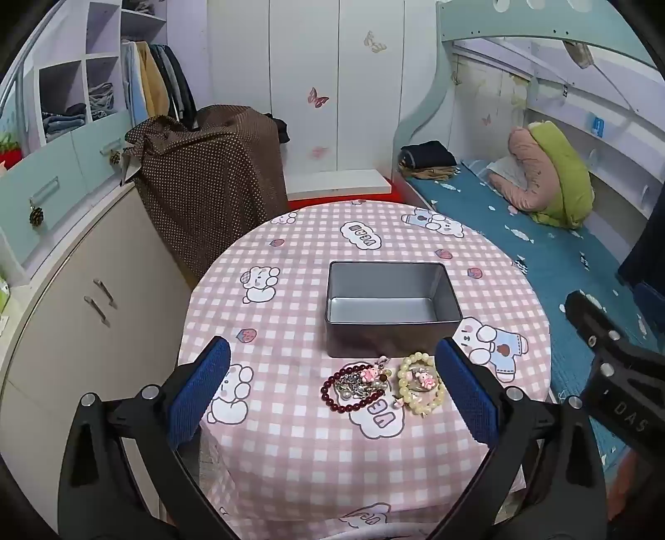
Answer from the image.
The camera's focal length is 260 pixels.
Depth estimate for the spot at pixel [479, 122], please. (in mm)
1385 millimeters
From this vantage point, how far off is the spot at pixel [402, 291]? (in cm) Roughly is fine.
34 centimeters
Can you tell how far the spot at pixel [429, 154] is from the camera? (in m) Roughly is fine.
1.33 meters
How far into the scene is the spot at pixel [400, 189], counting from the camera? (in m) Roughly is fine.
1.53 meters
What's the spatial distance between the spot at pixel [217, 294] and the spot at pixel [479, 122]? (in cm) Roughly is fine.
193 centimeters
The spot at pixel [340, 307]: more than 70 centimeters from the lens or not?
no
